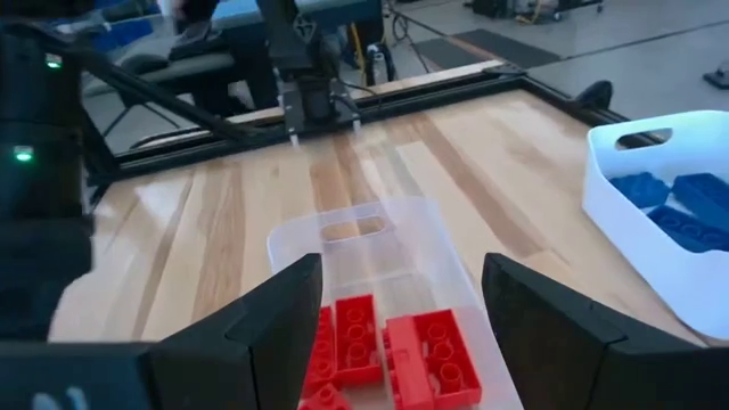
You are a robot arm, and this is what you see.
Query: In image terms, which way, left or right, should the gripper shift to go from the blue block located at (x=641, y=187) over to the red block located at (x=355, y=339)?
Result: Left.
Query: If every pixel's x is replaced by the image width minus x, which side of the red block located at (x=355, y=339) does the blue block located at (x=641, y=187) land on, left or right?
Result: Left.
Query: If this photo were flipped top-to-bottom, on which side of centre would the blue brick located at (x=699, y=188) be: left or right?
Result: Right.
